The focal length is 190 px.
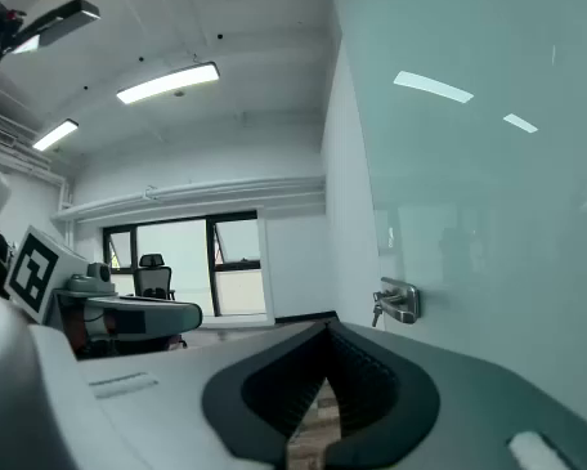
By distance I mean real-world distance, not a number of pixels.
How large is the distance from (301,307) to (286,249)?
823 mm

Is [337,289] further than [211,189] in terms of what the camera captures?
No

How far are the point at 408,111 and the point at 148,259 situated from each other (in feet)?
9.409

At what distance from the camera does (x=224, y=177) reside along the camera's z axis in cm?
261.1

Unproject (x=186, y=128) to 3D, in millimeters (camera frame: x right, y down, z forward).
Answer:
(-1719, -1613, 2666)

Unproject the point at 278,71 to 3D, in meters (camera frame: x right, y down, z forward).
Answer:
(-0.244, -1.891, 1.866)

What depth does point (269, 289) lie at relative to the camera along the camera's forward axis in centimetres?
259.5

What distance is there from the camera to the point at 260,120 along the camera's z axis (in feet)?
8.643

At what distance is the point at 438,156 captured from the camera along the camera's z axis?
260mm

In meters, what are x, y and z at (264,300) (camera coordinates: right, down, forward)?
(-0.403, 0.882, 2.585)

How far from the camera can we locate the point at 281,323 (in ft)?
8.414

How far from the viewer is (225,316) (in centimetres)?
280.2

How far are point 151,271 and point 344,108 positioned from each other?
265.6cm

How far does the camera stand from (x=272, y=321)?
2569 mm

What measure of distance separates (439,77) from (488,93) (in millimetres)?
109

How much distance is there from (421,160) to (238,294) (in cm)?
291.0

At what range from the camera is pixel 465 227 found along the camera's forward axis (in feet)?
0.726

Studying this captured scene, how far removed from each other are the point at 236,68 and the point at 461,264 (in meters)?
2.622

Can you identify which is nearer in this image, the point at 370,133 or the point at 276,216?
the point at 370,133

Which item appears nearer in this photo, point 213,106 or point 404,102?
point 404,102

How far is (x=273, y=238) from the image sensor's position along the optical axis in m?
2.636

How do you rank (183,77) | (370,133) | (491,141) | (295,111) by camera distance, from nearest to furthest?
1. (491,141)
2. (370,133)
3. (183,77)
4. (295,111)

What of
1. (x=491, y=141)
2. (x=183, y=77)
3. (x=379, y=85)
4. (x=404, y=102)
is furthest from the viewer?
(x=183, y=77)
